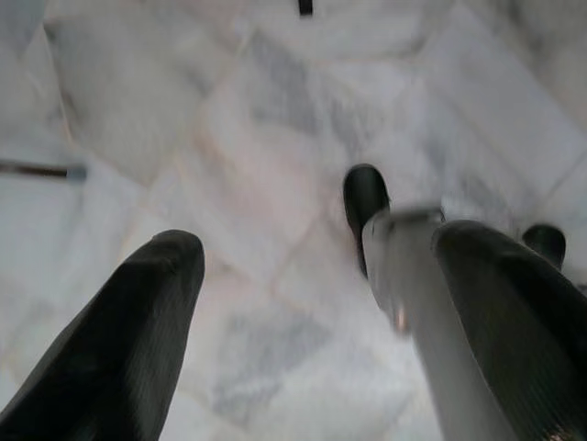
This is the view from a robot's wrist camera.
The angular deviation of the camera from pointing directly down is 7 degrees.
